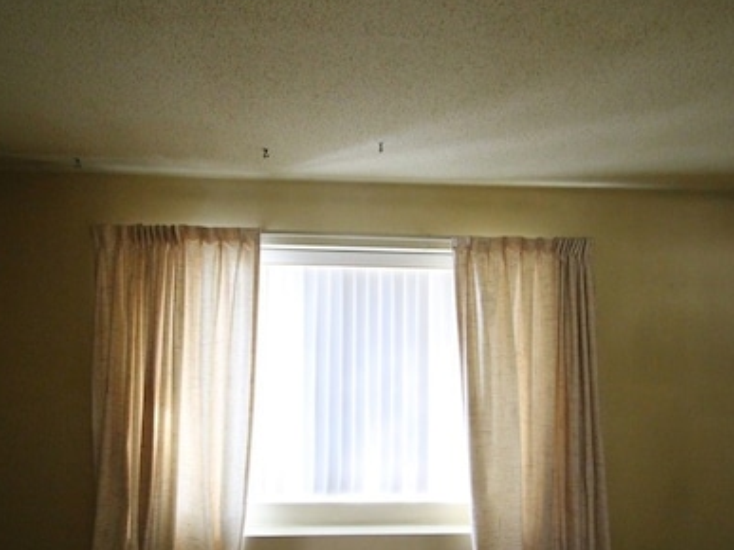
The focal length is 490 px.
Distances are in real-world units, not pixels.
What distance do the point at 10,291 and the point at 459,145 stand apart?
7.82 feet

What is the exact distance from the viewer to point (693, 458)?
271 cm

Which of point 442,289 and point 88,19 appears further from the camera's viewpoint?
point 442,289

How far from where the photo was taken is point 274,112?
1.93m

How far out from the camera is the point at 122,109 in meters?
1.91

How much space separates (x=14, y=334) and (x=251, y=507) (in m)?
1.54

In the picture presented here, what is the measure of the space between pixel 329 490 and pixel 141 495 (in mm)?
968

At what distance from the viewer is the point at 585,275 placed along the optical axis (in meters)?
2.69

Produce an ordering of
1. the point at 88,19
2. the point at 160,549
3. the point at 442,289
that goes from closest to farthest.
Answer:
the point at 88,19
the point at 160,549
the point at 442,289

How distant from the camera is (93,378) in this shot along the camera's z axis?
2.37 metres

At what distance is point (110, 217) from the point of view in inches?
103

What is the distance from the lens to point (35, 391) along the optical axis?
246 centimetres

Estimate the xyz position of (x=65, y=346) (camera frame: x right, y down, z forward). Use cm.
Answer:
(-159, 38, 251)

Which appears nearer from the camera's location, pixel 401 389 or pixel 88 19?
pixel 88 19

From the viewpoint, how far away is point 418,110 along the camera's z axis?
6.26 feet

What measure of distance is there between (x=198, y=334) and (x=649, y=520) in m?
2.67

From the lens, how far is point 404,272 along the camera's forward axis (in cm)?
281

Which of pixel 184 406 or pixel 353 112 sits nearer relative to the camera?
pixel 353 112

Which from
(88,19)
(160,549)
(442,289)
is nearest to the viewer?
(88,19)

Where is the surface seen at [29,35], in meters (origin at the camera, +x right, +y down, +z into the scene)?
(-0.97, -0.68, 1.45)

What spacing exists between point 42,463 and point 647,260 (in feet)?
11.4

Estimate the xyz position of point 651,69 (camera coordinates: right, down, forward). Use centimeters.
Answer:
(89, -64, 163)

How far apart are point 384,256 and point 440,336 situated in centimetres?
56
